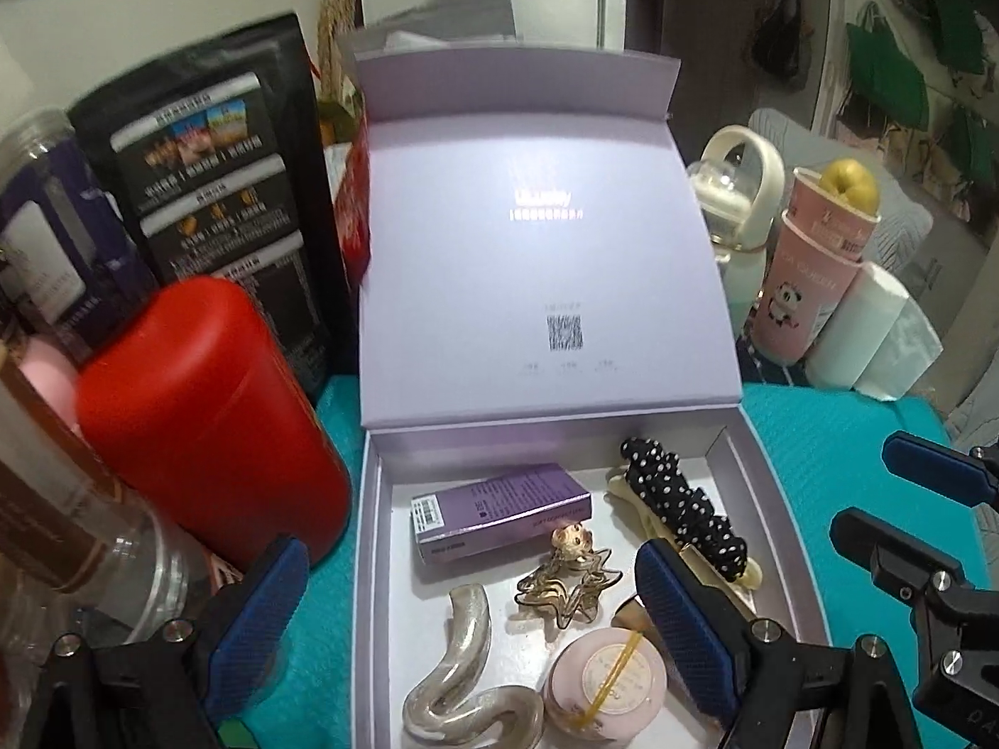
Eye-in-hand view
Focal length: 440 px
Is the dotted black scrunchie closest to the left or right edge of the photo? right
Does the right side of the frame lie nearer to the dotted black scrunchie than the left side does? yes
